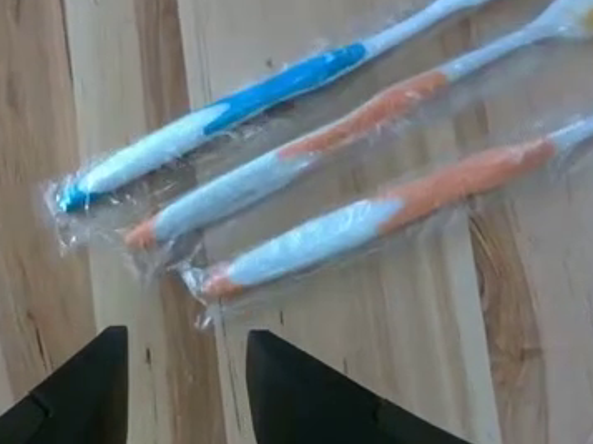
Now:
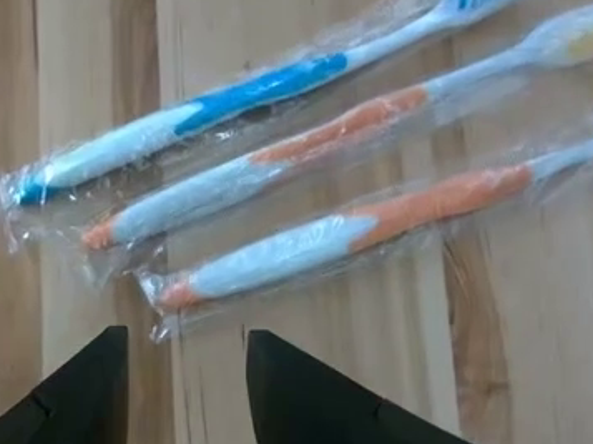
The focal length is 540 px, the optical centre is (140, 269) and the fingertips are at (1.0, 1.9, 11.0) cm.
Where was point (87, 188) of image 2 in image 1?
[126, 191]
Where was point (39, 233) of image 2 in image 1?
[85, 237]
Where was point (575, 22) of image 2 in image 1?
out of view
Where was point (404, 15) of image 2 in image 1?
[419, 0]
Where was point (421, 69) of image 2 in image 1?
[440, 52]
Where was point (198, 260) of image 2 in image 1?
[235, 252]
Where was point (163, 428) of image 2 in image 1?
[213, 407]
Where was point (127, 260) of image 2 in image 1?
[169, 256]
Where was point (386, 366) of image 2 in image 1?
[419, 338]
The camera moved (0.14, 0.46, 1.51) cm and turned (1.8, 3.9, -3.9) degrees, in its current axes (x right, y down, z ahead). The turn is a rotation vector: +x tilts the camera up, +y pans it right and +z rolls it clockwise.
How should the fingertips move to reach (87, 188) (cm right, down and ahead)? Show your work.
Same point in image 1: (126, 191)
Lens distortion: small
Without the rotation = (126, 191) rotated by (-1.8, -3.9, 3.9) degrees = (94, 206)
Disparity in y = 206 - 188 = 18 px
Pixels from centre = 206 - 269 = -63 px
Depth = (focal length × move down - pixels from centre × move ahead) / disparity = (540 × 0.46 - (-63) × 1.51) / 18 = (248.4 - (-95.13)) / 18 = 343.53 / 18 = 19.1 cm
Right of the camera = (x - centre x) × depth / focal length = (87 - 140) × 19.1 / 540 = -1.9 cm
Down from the camera = (y - centre y) × depth / focal length = (188 - 269) × 19.1 / 540 = -2.9 cm
Offset = (right, down, depth) - fingertips = (-1.9, -2.9, 19.1) - (1.0, 1.9, 11.0) = (-2.9, -4.8, 8.1) cm
Would the fingertips close on that exact spot? no
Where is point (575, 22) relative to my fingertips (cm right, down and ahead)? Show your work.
Same point in image 1: out of view, so can't triangulate
Estimated depth ≈ 17.0 cm
Right of the camera ≈ 13.9 cm
Down from the camera ≈ -7.9 cm
Offset = (right, down, depth) - fingertips = (13.9, -7.9, 17.0) - (1.0, 1.9, 11.0) = (12.9, -9.8, 6.0) cm
Would the fingertips close on that exact spot? no
